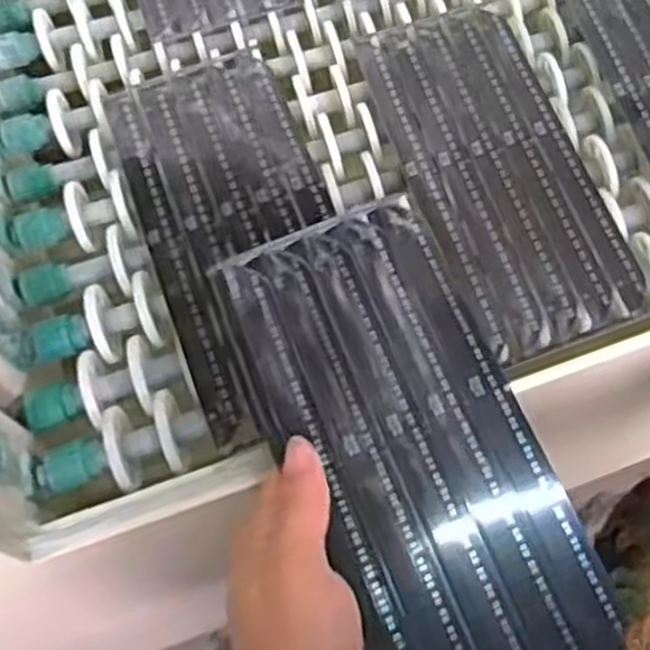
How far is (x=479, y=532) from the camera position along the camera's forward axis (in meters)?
0.379

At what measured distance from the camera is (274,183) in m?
0.506

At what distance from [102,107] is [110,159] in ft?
0.115

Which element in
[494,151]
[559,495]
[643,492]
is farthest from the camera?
[643,492]

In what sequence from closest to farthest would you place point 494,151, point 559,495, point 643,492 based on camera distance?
point 559,495, point 494,151, point 643,492

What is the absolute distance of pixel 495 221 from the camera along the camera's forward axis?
0.477 meters

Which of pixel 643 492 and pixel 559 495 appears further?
pixel 643 492

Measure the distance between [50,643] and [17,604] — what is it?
0.034 metres

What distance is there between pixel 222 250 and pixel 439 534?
0.638 ft

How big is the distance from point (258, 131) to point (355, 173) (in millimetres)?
60

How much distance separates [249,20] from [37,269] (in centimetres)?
19.8

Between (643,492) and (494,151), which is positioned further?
(643,492)

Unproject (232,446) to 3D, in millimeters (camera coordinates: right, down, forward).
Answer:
(-40, 55, 454)

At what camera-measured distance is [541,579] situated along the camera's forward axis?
0.370m

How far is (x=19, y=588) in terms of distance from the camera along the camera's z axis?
2.191 feet

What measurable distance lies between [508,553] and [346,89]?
295 mm

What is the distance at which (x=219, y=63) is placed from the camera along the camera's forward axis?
55.2 cm

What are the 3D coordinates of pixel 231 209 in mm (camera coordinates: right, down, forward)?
(-49, -65, 502)

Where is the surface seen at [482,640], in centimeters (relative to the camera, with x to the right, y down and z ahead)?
(6.4, 12.2, 36.6)

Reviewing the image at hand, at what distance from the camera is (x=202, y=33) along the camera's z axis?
0.571 meters

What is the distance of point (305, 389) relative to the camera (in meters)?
0.412

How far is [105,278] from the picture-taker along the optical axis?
523 millimetres
